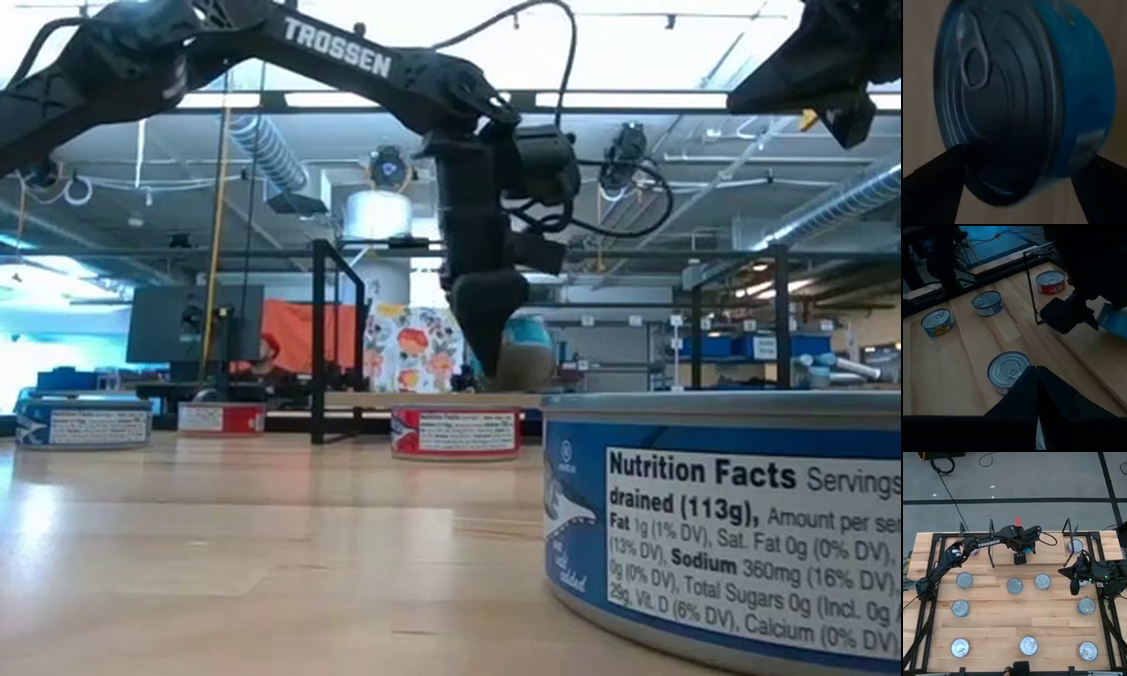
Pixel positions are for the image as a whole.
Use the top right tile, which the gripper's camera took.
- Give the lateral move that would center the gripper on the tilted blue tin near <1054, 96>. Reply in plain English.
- 0.7 centimetres to the right or so.
